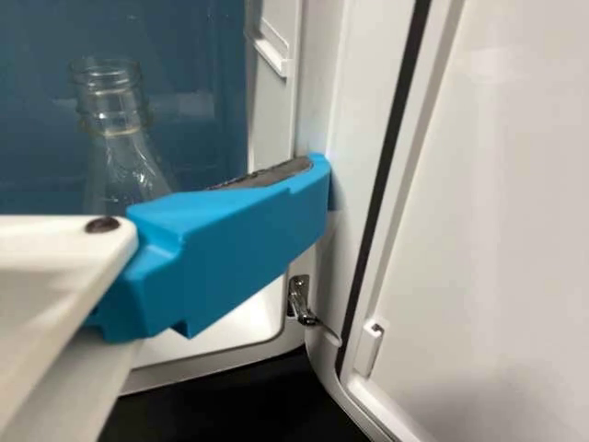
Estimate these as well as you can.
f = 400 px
Is it point column 287, row 340 or point column 447, row 133 that's farther from the camera?
Answer:
point column 287, row 340
Depth of the open door at pixel column 497, row 231 from the viewer? Give it in m. It may not be in the frame, in which case answer "skip".
Answer:
0.131 metres
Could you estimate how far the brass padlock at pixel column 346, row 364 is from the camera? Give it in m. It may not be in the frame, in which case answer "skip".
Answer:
skip
